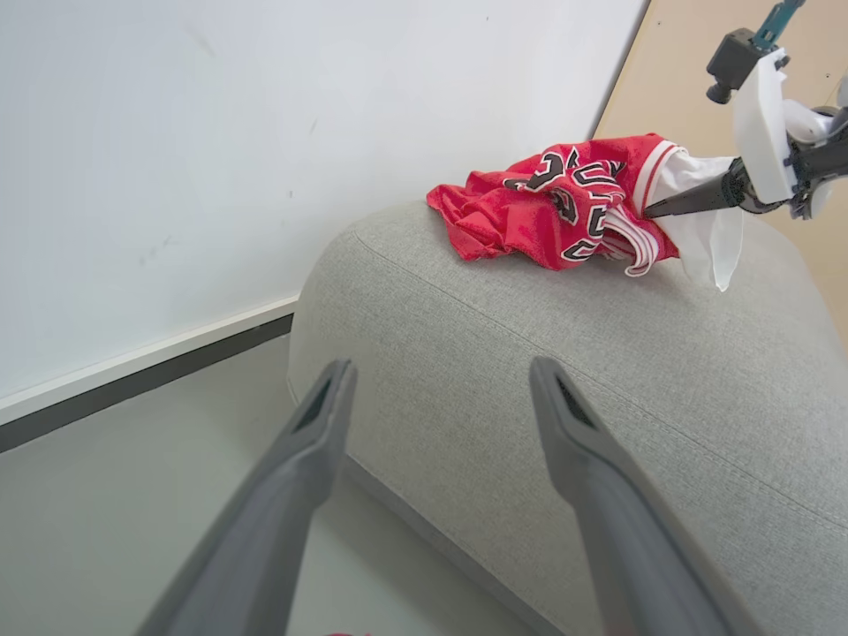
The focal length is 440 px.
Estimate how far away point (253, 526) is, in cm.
6.4
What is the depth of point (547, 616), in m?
0.376
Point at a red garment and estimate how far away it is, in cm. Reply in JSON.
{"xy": [556, 208], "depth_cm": 36.7}
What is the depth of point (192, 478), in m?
0.495
